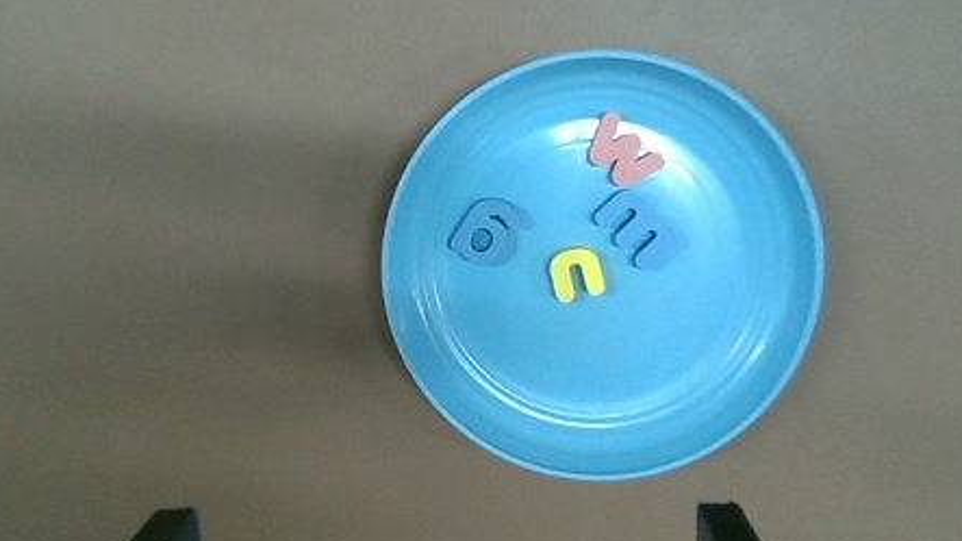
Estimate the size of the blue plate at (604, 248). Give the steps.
Actual size ≈ 19.6 cm
Edge pixels: (383, 266), (821, 266)
Apparent size = 821 − 383 = 438 px
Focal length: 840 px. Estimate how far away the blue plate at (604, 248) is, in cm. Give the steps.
Depth = focal length × actual size / apparent size = 840 × 19.6 / 438 = 37.6 cm
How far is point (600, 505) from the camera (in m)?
0.417
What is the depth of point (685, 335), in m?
0.396
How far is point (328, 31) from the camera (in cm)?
38.8
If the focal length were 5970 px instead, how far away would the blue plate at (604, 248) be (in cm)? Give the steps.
Depth = focal length × actual size / apparent size = 5970 × 19.6 / 438 = 267.2 cm
